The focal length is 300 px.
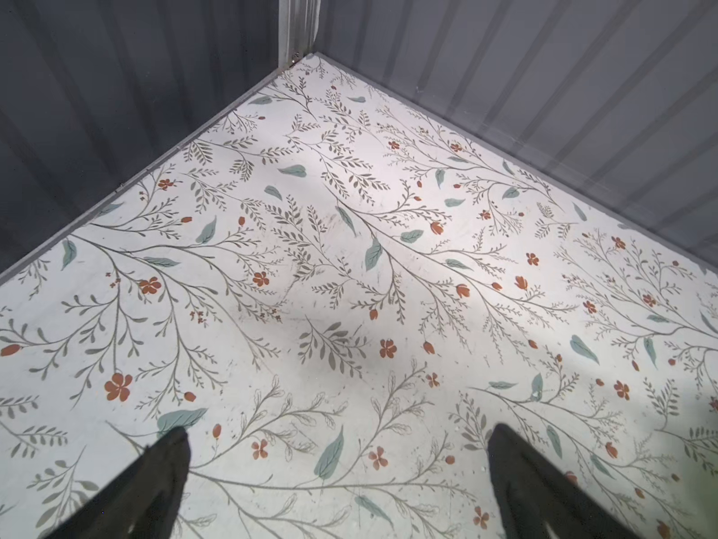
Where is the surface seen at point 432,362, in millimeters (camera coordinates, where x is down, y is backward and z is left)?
(78, -275, -65)

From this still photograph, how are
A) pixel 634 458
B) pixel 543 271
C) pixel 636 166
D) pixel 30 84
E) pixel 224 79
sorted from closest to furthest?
pixel 30 84, pixel 634 458, pixel 543 271, pixel 224 79, pixel 636 166

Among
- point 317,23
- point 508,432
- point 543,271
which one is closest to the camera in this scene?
point 508,432

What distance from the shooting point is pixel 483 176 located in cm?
41.7

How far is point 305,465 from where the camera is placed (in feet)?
0.703

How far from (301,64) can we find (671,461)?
589 mm

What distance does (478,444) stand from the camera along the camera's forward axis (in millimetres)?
252

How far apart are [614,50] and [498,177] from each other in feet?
0.544

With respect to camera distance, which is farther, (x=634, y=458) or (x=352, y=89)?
(x=352, y=89)

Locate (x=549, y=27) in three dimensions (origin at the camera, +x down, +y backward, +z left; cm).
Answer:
(-26.7, -37.4, -22.4)

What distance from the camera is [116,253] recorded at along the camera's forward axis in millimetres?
248

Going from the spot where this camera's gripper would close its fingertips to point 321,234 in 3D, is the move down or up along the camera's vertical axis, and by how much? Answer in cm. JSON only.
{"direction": "up", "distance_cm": 8.5}

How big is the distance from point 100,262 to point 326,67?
38.7cm

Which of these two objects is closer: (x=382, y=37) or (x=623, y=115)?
(x=623, y=115)

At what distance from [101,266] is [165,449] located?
0.772 feet

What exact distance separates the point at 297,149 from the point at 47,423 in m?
0.315

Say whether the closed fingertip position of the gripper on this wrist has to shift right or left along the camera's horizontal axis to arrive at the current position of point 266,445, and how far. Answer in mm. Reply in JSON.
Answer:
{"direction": "left", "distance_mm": 59}

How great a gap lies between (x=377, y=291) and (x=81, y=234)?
10.57 inches

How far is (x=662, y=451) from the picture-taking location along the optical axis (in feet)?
0.954

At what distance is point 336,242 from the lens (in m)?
0.310

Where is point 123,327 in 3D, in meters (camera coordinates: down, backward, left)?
(0.042, -0.223, 0.184)

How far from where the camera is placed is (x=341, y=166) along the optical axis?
1.189ft

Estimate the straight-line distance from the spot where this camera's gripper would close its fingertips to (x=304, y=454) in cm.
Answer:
14.8

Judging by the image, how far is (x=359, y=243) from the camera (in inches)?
12.46

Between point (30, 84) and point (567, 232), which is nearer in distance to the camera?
point (30, 84)

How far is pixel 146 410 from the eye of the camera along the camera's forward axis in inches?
8.03

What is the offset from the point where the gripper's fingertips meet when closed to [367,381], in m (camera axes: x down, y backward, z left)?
(0.036, -0.159, -0.014)
